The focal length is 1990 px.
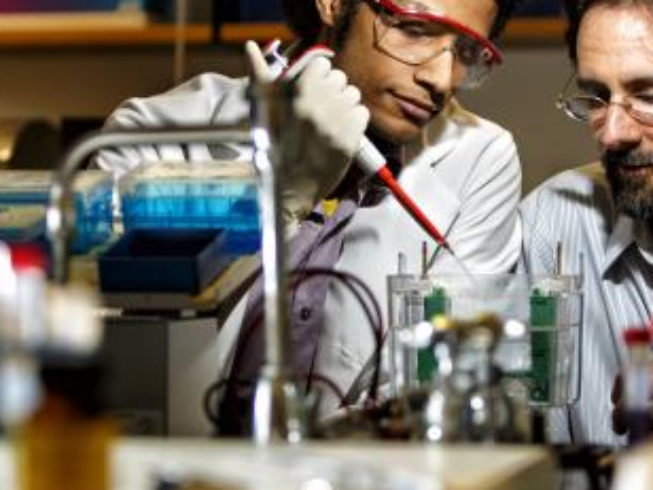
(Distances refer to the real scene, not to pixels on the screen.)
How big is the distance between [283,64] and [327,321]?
0.45 m

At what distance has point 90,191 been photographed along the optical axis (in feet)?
7.00

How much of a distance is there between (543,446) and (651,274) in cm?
125

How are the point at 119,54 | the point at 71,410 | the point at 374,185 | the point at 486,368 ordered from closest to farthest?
the point at 71,410 < the point at 486,368 < the point at 374,185 < the point at 119,54

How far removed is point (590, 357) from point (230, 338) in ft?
2.61

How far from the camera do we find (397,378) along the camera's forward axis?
81.0 inches

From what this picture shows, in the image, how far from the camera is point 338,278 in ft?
8.43

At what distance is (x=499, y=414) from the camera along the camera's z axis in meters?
1.79

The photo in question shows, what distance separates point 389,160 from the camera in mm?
2752

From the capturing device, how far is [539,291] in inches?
88.8

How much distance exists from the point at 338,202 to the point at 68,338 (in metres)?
1.58

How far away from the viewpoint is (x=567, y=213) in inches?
120

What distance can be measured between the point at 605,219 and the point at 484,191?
0.25m

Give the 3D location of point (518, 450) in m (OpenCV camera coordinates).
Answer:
(0.14, 0.16, 1.50)

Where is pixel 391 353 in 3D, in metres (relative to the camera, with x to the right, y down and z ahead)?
(0.07, 0.12, 2.17)

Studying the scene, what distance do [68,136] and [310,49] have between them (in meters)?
1.08

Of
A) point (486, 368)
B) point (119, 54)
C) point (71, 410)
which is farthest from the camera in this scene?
point (119, 54)

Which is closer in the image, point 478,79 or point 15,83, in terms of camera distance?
point 478,79

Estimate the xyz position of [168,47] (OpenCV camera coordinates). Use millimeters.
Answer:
(-290, -362, 3657)

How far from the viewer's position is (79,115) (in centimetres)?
388

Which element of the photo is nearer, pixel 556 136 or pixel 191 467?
pixel 191 467

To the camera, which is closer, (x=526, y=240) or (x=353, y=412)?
(x=353, y=412)

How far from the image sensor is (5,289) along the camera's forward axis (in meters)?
1.19
